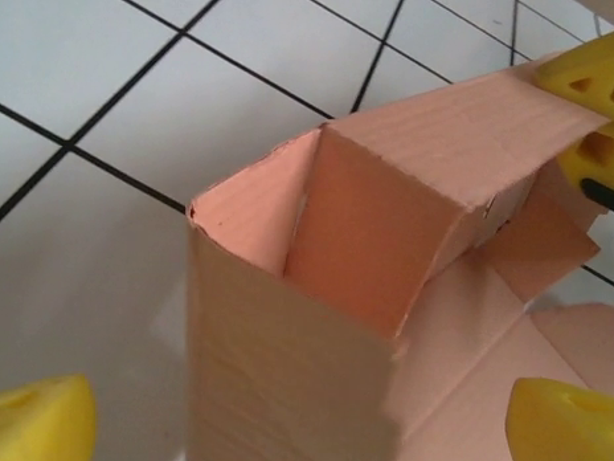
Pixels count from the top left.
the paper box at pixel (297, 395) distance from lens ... 9.0 centimetres
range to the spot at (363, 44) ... 33.5 centimetres
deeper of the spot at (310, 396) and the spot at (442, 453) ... the spot at (442, 453)
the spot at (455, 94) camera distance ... 14.3 centimetres
